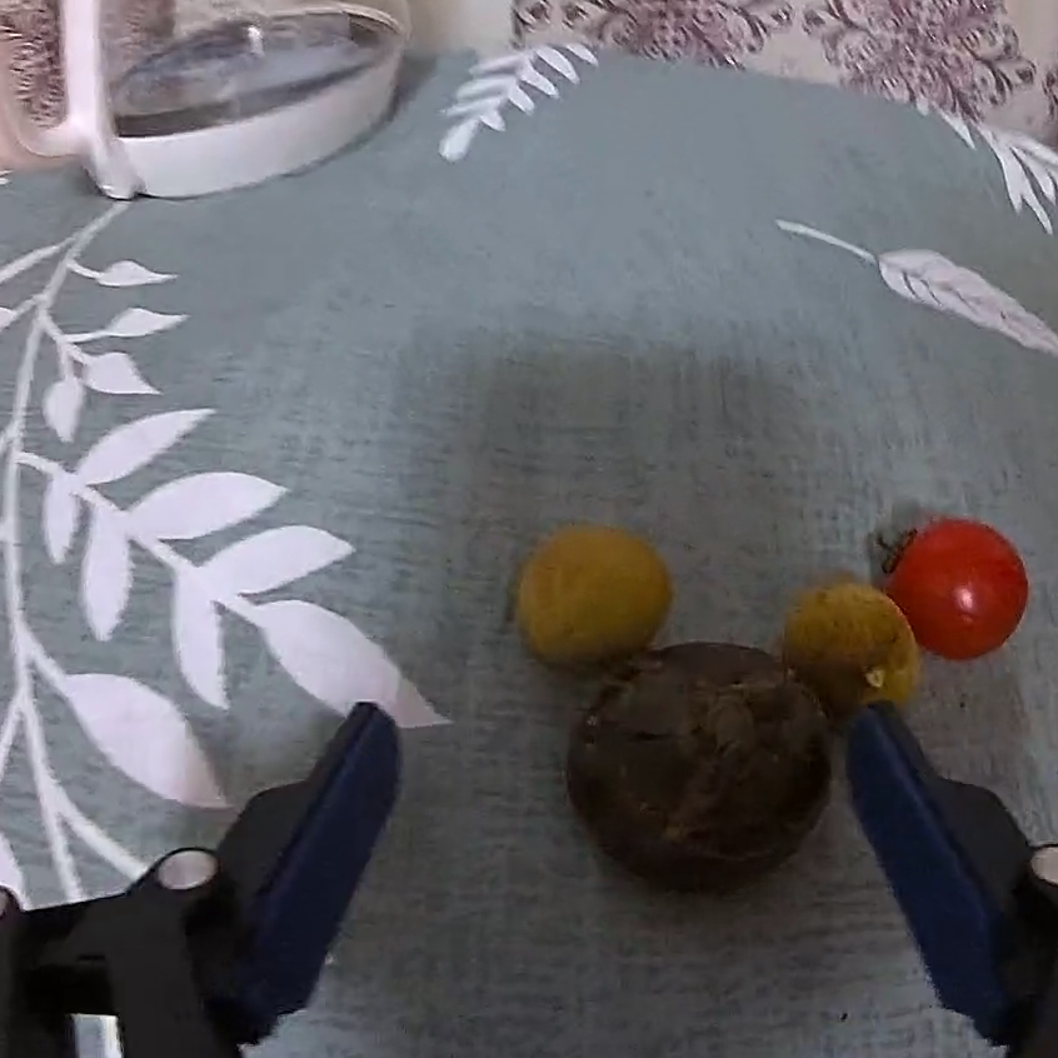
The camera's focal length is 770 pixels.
1. If this photo were mirrored horizontally, which would appear on the left, the dark brown wrinkled fruit near <699, 777> or the red tomato near <957, 587>?
the red tomato
2. To push the red tomato near <957, 587> away from the dark brown wrinkled fruit near <699, 777>, should I put my hand on the left or right side of the red tomato near <957, 587>, as seen from the camera?
left
3. With y measured upward from the image's bottom edge, which of the red tomato near <957, 587> or the dark brown wrinkled fruit near <699, 777> comes first when sorting by y descending?
the red tomato
